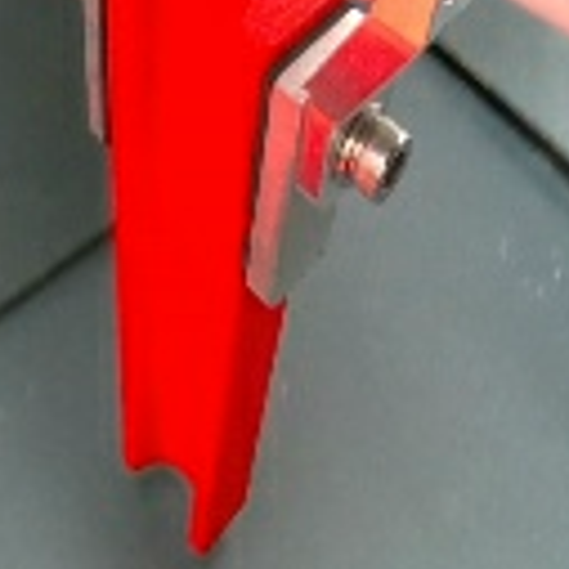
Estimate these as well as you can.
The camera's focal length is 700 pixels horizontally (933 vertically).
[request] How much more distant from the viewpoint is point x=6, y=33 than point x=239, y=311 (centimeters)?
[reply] 10.1
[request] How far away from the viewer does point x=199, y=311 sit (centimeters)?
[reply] 17.5
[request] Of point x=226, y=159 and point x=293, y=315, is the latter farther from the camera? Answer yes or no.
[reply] Yes.
